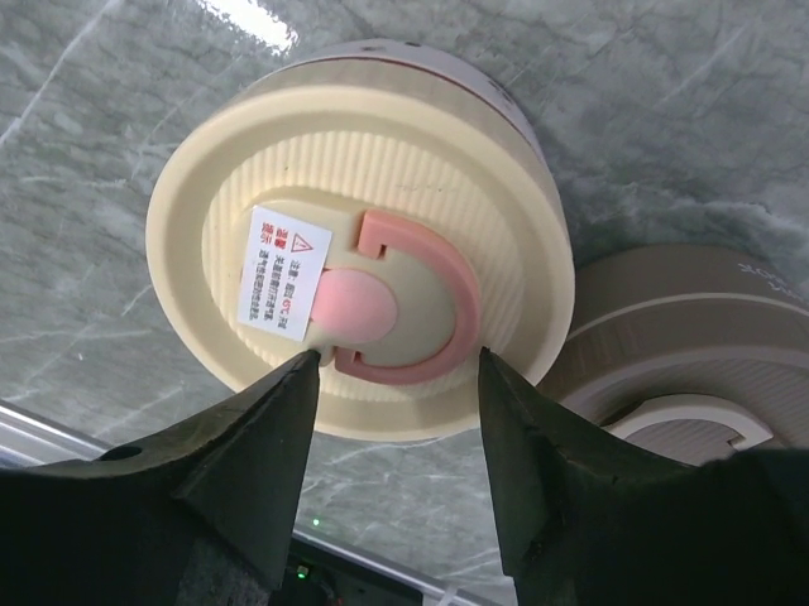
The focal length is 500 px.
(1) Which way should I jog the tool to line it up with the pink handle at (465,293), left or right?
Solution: Right.
